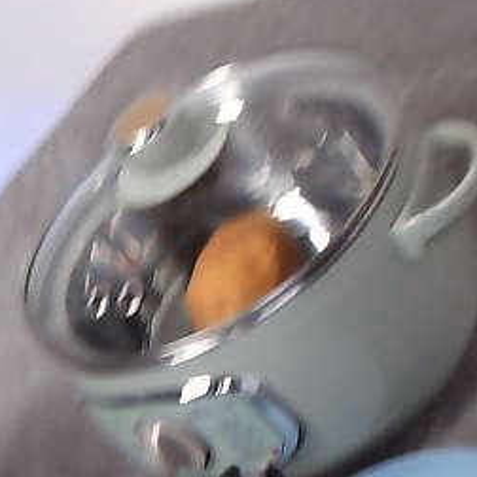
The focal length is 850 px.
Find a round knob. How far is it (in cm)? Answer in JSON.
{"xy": [175, 447], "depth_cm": 42.2}
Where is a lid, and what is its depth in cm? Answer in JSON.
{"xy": [284, 137], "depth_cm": 53.3}
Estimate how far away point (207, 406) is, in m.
0.401
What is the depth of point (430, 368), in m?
0.432
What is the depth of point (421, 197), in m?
0.403
